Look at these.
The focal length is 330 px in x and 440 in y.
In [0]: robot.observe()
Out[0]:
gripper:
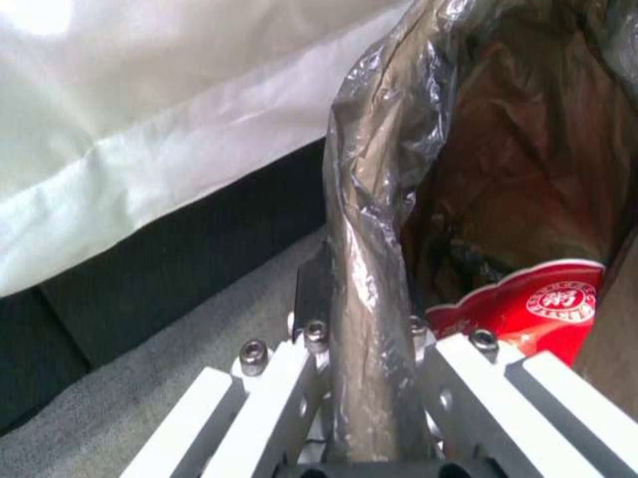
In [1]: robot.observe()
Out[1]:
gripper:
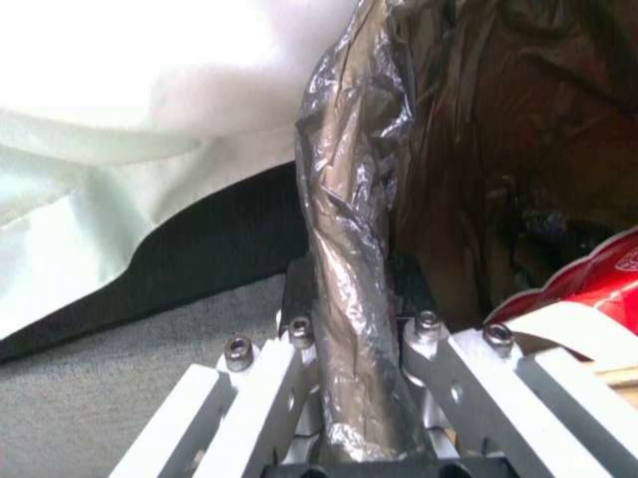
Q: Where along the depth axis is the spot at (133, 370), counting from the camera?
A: Seen from the camera, the spot at (133, 370) lies at a depth of 9.8 inches.
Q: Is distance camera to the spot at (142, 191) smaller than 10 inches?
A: yep
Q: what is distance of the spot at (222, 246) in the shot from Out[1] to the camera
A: The range from the camera to the spot at (222, 246) in the shot from Out[1] is 9.5 inches.
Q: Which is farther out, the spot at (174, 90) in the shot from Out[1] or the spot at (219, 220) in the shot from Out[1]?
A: Seen from the camera, of the spot at (174, 90) in the shot from Out[1] and the spot at (219, 220) in the shot from Out[1] the further one is the spot at (219, 220) in the shot from Out[1].
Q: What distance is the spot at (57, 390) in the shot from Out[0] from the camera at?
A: The spot at (57, 390) in the shot from Out[0] appears at a camera distance of 7.5 inches.
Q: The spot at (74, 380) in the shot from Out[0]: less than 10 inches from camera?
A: yep
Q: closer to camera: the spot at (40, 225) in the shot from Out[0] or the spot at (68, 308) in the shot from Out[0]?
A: Comparing how far the spot at (40, 225) in the shot from Out[0] and the spot at (68, 308) in the shot from Out[0] are from the camera, the nearer is the spot at (40, 225) in the shot from Out[0].
